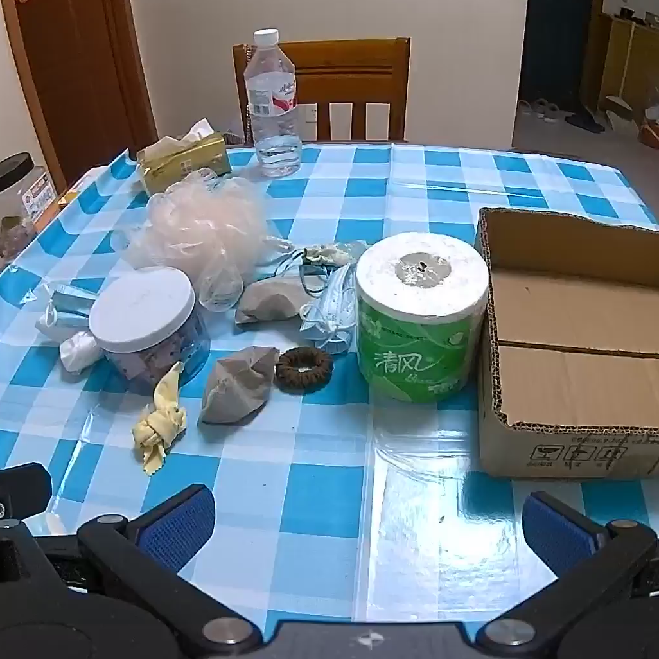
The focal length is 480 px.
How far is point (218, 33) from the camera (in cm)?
170.3
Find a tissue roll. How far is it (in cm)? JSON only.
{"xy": [419, 320], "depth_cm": 31.8}
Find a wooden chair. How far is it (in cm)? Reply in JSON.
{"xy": [351, 86], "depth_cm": 91.2}
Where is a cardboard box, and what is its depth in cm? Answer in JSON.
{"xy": [611, 448], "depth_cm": 29.6}
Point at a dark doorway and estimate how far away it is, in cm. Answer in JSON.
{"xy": [553, 30], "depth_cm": 289.8}
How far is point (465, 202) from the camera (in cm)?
59.7
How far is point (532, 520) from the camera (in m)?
0.12
